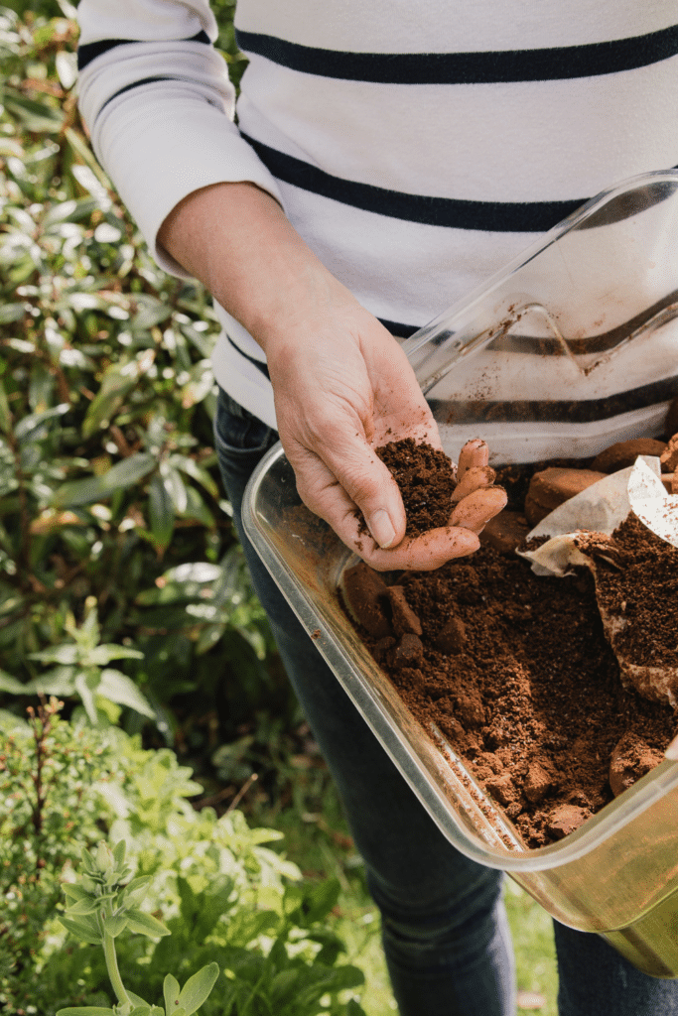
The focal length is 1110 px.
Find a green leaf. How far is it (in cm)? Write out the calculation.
Position in the image: (103, 481)
Edges: (52, 504), (155, 460)
Size in pixels = √((155 - 52)² + (504 - 460)²) = 112 px
Real size ≈ 8.9 cm
Distance from the camera = focal length · real size / size in pixels = 1110 · 8.9 / 112 = 88.2 cm
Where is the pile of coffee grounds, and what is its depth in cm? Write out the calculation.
Position in the image: (420, 483)
Edges: (406, 438), (433, 528)
Size in pixels = √((433 - 406)² + (528 - 438)²) = 94 px
Real size ≈ 4.3 cm
Distance from the camera = focal length · real size / size in pixels = 1110 · 4.3 / 94 = 50.8 cm
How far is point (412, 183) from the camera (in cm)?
55.6
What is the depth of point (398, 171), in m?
0.555
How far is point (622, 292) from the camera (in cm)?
57.2
